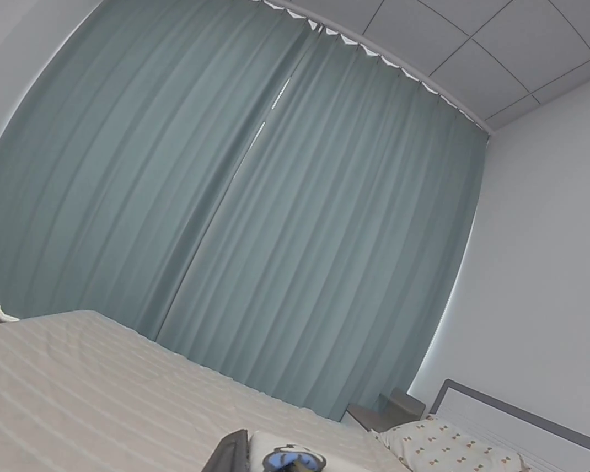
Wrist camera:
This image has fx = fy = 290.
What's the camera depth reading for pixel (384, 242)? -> The depth of pixel (384, 242) is 1.84 meters.
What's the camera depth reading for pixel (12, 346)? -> The depth of pixel (12, 346) is 0.49 meters.
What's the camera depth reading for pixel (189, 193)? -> The depth of pixel (189, 193) is 1.59 meters.
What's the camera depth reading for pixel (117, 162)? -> The depth of pixel (117, 162) is 1.51 meters.
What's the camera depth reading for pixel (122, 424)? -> The depth of pixel (122, 424) is 0.48 meters.
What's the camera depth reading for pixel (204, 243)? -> The depth of pixel (204, 243) is 1.56 meters.
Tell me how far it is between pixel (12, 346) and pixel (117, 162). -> The Euclidean distance from pixel (12, 346) to pixel (117, 162) measures 1.30 meters.
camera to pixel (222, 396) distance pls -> The distance between the camera and pixel (222, 396) comes out to 0.95 meters.
